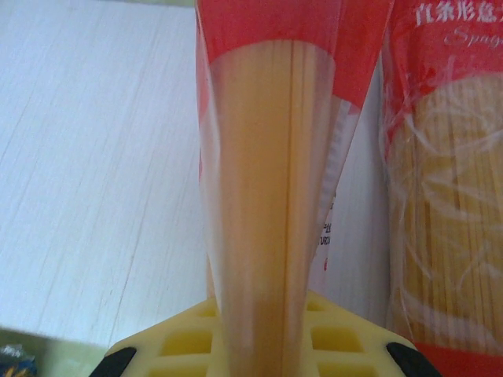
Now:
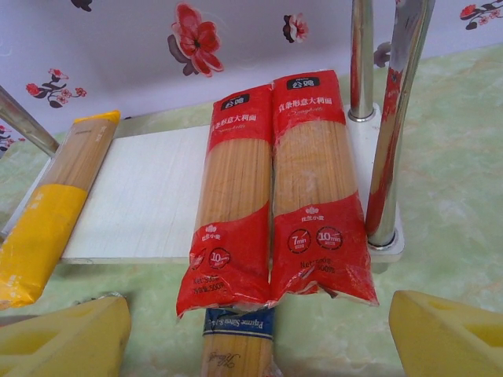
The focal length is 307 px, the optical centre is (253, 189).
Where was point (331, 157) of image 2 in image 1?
out of view
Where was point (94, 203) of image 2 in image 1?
out of view
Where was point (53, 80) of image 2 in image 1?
out of view
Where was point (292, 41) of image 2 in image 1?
out of view
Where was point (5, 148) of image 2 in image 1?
out of view
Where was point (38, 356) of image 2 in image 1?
on the gripper
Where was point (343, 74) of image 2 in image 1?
out of view
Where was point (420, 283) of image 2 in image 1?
out of view
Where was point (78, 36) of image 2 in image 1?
out of view
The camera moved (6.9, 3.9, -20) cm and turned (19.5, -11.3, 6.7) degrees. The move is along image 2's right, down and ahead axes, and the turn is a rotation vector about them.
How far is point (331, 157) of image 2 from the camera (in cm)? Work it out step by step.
In image 1: out of view, so can't triangulate
Estimated depth ≈ 29.5 cm
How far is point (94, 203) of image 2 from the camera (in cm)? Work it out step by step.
In image 1: out of view, so can't triangulate
Estimated depth ≈ 39.6 cm
